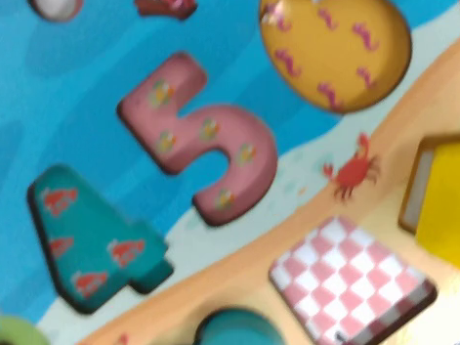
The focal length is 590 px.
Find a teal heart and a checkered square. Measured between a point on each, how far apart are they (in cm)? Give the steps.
Teal heart: at (230, 330), depth ≈ 14.1 cm
Checkered square: at (348, 288), depth ≈ 15.0 cm
Difference across the image ≈ 2.9 cm
Depth difference = 15.0 - 14.1 = 0.9 cm
Distance = √(difference across the image² + depth difference²) = √(2.9² + 0.9²) = 3.0 cm
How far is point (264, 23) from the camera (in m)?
0.13
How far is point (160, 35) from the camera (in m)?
0.13
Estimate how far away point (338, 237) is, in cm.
14.8
